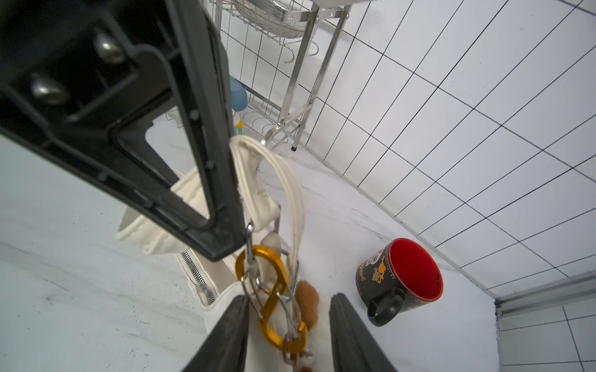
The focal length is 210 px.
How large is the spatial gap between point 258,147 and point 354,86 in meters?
0.527

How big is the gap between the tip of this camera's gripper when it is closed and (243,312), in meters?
0.023

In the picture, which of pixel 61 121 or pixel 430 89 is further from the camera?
pixel 430 89

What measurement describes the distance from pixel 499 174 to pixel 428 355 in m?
0.360

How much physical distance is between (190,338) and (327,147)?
54.0cm

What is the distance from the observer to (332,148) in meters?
0.640

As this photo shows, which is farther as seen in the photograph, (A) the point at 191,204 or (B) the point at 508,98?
(B) the point at 508,98

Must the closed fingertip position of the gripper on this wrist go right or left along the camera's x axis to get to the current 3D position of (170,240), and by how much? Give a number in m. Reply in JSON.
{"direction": "left", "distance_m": 0.053}

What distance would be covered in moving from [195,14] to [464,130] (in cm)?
53.9

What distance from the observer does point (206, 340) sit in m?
0.067

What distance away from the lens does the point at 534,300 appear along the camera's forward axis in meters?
0.457

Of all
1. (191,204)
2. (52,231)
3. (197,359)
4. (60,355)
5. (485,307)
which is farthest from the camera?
(485,307)

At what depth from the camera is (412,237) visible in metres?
0.557

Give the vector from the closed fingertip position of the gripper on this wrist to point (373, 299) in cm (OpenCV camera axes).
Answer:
(15.6, 14.7, 29.3)

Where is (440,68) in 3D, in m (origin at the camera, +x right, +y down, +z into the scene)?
(0.299, -0.216, 0.411)

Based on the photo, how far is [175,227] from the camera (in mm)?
79

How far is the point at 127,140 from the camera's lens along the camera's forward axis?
84 millimetres

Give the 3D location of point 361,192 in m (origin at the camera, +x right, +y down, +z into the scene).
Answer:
(0.222, 0.020, 0.643)

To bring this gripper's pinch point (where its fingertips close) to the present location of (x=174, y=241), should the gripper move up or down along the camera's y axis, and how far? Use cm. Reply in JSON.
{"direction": "up", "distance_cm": 2.8}

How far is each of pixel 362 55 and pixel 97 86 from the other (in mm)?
544

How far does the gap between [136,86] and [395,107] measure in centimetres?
53.8

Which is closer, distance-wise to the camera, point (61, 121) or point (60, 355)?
point (61, 121)

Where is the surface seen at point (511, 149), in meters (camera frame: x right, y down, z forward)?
(0.424, -0.065, 0.398)

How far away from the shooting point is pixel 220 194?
0.078 metres

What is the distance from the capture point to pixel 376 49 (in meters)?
0.463

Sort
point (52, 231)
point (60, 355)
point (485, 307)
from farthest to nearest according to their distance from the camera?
point (485, 307), point (52, 231), point (60, 355)

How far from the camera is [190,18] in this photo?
58mm
